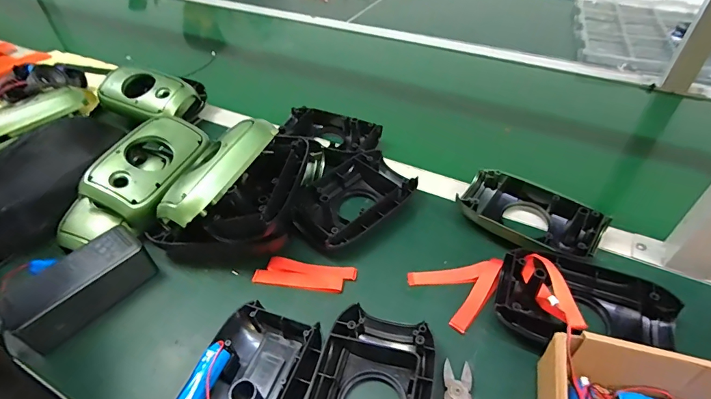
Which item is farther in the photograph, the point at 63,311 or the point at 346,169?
the point at 346,169

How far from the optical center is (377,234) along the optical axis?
48.5 cm

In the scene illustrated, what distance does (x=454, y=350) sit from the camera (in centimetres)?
37.5

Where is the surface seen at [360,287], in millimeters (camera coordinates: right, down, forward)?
(6, 96, 429)

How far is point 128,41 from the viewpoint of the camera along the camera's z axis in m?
1.56

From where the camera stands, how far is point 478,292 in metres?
0.41

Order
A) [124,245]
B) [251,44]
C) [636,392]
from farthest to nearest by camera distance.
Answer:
[251,44] > [124,245] > [636,392]

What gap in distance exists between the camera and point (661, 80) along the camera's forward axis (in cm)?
70.3

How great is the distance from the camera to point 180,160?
1.632ft

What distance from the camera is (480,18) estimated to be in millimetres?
1086

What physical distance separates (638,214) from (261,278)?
79.7 centimetres

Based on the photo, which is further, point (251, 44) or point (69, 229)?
point (251, 44)

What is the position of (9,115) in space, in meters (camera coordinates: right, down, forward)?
(-0.497, -0.121, 0.569)

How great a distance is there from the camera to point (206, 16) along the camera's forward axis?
170.1 cm

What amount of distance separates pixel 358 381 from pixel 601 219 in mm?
319

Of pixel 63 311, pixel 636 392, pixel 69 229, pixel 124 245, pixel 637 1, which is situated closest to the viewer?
pixel 636 392

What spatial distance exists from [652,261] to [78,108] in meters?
0.81

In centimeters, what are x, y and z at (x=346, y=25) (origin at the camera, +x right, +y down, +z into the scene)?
(-2.0, -40.6, 92.4)

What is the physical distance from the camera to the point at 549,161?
0.95 m

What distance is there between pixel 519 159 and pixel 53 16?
162.5 cm

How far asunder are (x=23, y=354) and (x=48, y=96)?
0.40 meters

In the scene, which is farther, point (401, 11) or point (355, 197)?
point (401, 11)

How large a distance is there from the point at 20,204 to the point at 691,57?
1.00m
